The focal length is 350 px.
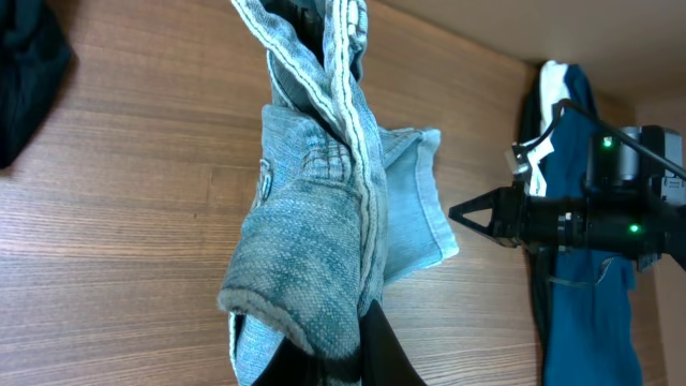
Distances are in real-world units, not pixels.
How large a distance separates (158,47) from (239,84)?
89 mm

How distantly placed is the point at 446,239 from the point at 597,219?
0.611 ft

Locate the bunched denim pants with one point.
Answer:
[321,214]

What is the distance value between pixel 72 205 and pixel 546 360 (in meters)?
0.676

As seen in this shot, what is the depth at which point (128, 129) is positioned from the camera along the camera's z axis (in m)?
0.341

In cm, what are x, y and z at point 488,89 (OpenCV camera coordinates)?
(24.9, -18.1, 59.8)

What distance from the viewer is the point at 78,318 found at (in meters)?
0.303

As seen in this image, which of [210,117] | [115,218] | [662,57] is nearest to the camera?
[115,218]

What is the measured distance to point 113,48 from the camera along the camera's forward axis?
34.5cm

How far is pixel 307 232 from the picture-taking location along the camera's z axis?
0.290 ft

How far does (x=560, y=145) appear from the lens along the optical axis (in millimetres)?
622

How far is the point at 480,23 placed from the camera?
55.6 centimetres

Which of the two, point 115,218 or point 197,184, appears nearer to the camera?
point 115,218

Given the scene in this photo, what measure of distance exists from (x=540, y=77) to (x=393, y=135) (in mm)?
356

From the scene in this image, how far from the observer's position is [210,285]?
355 millimetres

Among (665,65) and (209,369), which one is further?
(665,65)

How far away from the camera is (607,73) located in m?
0.698

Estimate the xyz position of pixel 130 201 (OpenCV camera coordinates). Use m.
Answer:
(-0.206, 0.007, 0.333)
